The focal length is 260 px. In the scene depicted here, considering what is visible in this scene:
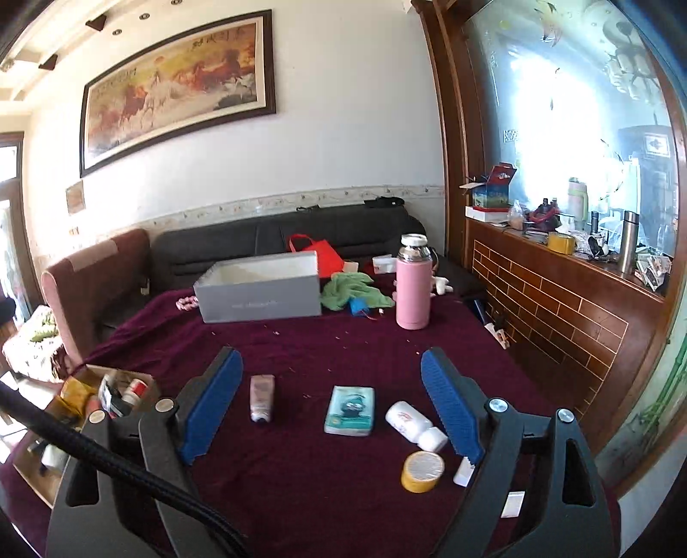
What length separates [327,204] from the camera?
173.9cm

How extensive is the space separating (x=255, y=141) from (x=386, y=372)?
1.701 metres

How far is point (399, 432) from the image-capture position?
284 millimetres

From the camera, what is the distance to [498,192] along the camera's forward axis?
3.371 feet

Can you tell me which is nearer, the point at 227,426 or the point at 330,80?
the point at 227,426

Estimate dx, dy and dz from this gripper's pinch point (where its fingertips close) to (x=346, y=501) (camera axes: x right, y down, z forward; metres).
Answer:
(0.016, 0.191, 0.073)

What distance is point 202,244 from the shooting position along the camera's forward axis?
1547mm

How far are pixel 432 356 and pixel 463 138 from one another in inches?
59.82

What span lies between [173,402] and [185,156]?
200.3 cm

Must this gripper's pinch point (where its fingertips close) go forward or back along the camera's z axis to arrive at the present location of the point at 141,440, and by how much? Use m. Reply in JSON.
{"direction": "back", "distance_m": 0.079}

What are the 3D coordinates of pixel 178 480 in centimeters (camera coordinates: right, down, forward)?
(-3.6, 4.7, 4.1)

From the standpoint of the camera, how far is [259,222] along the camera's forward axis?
5.228 ft

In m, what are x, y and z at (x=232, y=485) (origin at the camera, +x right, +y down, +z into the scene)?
(-0.111, 0.231, 0.218)

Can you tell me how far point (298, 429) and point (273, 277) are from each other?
47.1 centimetres

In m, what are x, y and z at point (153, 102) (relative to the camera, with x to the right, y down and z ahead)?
(-1.359, -1.374, 1.330)

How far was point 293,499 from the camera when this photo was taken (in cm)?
20.7

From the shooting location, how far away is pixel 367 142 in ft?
5.278

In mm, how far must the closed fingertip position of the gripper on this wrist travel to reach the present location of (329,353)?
340

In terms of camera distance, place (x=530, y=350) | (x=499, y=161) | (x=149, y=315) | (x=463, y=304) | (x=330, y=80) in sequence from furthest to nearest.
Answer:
(x=330, y=80) → (x=499, y=161) → (x=530, y=350) → (x=149, y=315) → (x=463, y=304)

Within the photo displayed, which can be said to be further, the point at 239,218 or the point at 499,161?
the point at 239,218

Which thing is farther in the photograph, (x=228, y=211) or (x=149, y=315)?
(x=228, y=211)

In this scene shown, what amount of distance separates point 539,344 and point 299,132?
5.832 ft

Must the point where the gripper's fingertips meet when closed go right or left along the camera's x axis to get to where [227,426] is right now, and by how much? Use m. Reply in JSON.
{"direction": "left", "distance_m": 0.143}

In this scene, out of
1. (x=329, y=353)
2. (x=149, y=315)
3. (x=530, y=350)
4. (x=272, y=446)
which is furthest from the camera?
(x=530, y=350)

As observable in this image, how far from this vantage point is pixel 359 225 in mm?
1581

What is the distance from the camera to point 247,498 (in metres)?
0.204

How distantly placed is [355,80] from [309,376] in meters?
1.866
